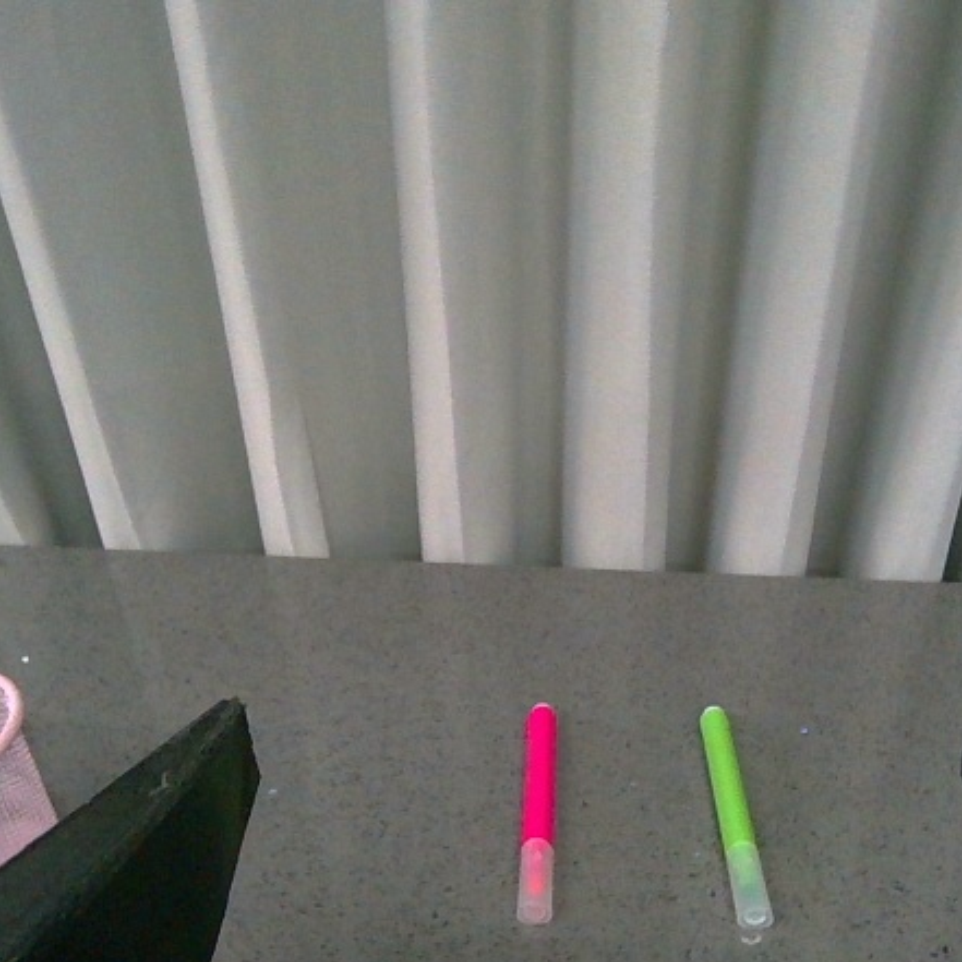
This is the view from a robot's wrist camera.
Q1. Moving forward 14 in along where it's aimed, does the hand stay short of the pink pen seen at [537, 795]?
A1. Nope

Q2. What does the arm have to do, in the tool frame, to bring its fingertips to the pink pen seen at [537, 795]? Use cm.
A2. Left: 0.1 cm / down: 25.8 cm / forward: 23.2 cm

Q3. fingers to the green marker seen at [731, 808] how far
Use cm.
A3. 35.3 cm

